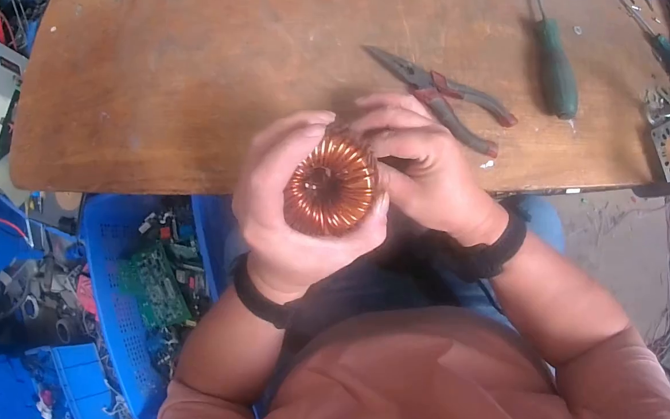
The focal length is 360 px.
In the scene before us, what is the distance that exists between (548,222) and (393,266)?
0.893 feet

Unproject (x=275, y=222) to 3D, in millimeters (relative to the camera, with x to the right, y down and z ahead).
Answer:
(-31, 7, 187)

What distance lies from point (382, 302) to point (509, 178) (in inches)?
9.63

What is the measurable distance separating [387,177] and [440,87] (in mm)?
111

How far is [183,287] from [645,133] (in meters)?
0.976

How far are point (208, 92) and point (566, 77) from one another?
1.185ft

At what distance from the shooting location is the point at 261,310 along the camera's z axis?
260 millimetres

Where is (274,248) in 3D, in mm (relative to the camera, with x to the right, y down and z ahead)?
(-34, 22, 197)

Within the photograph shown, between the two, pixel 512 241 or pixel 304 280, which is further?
pixel 512 241

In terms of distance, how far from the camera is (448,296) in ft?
1.493

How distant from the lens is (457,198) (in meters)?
0.251

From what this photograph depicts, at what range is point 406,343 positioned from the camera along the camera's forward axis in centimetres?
30.5

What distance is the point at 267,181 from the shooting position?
0.558ft

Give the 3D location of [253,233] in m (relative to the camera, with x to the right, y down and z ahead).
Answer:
(-0.044, 0.013, 0.189)

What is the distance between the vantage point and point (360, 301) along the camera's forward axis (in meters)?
0.471

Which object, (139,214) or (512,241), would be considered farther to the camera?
(139,214)

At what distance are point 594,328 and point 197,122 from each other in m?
0.431

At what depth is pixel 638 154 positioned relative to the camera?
287 mm

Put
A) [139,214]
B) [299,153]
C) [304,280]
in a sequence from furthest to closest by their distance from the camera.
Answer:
[139,214], [304,280], [299,153]

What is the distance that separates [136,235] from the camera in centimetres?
96.8

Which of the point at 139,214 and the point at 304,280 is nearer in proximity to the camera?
the point at 304,280

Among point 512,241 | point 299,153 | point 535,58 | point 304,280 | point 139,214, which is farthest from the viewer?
point 139,214

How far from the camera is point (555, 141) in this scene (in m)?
0.301
